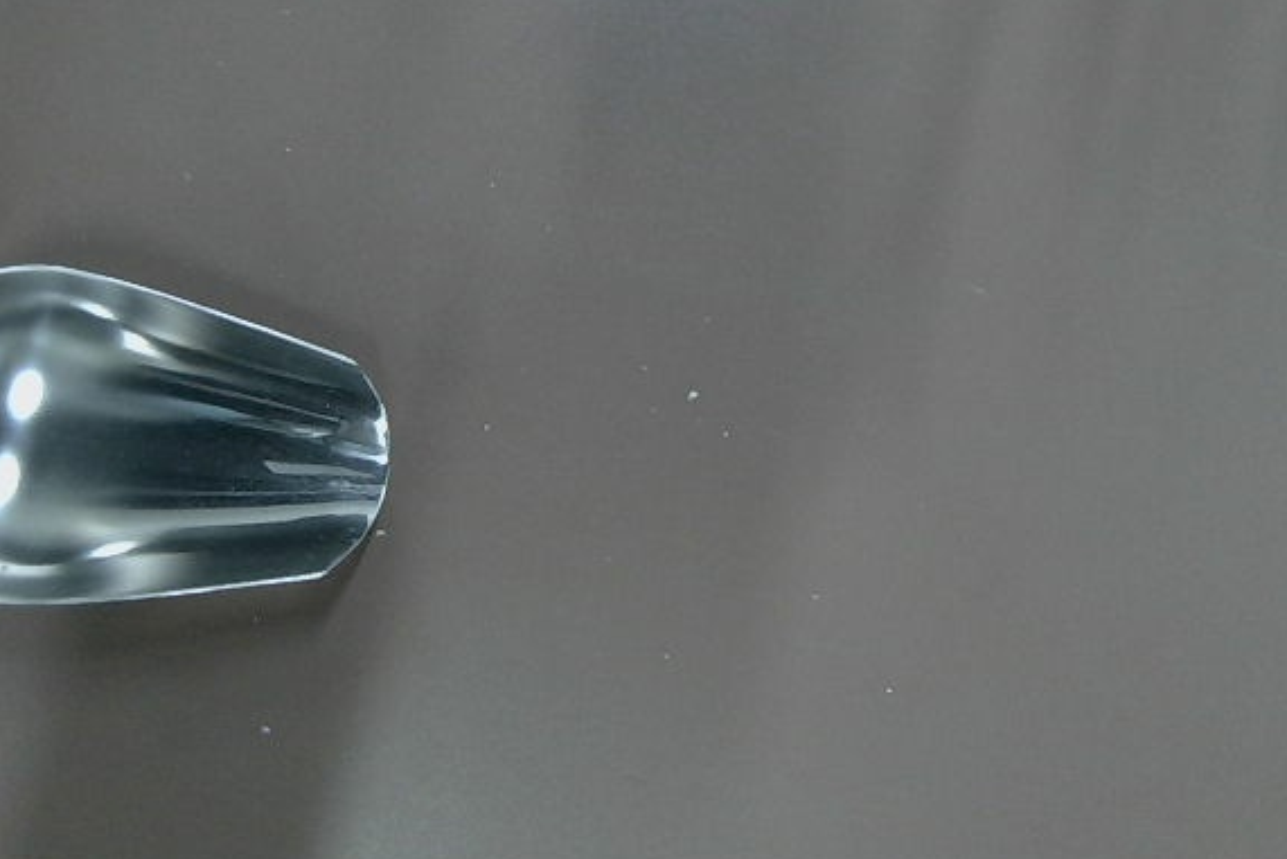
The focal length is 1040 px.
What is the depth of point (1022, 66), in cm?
38.0
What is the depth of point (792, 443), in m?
0.361
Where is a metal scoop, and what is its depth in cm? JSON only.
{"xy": [113, 436], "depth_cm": 32.1}
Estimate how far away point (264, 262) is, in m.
0.351
